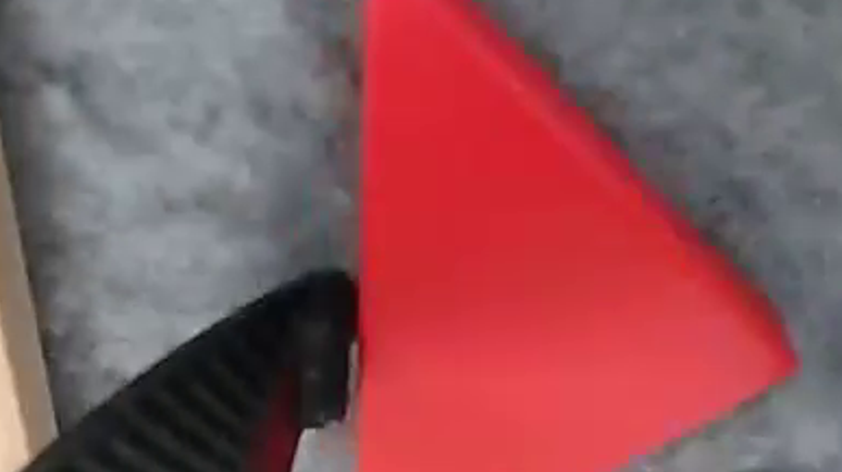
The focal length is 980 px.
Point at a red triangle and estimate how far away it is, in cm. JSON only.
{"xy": [527, 296], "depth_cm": 11.0}
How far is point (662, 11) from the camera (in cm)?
9.8
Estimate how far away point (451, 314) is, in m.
0.113
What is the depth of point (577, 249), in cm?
10.6
